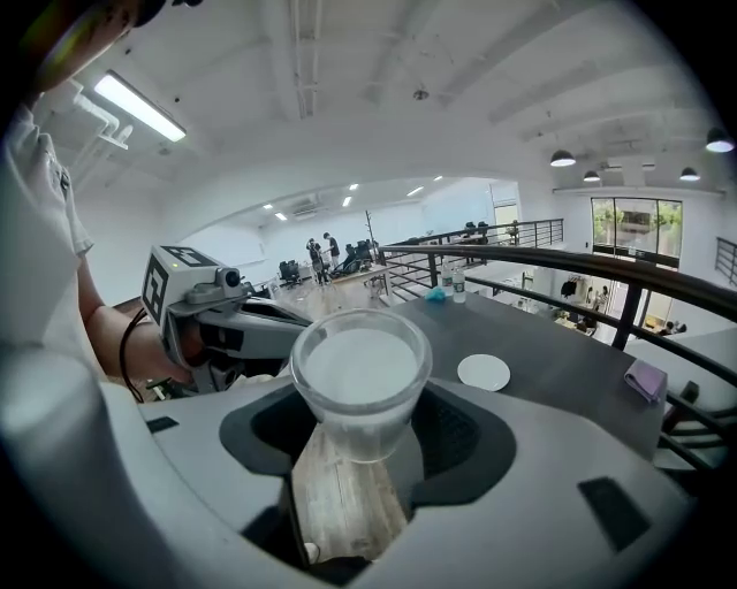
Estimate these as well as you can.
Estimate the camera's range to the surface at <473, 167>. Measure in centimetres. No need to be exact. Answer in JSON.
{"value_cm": 311}
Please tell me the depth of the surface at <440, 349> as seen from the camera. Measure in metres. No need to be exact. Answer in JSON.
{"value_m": 0.61}
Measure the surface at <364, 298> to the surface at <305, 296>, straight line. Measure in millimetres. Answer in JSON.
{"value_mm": 2257}
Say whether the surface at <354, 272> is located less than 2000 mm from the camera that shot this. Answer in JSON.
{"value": false}
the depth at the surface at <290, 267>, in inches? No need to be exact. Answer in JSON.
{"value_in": 276}
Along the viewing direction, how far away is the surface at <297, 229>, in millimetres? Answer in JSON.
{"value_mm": 6658}
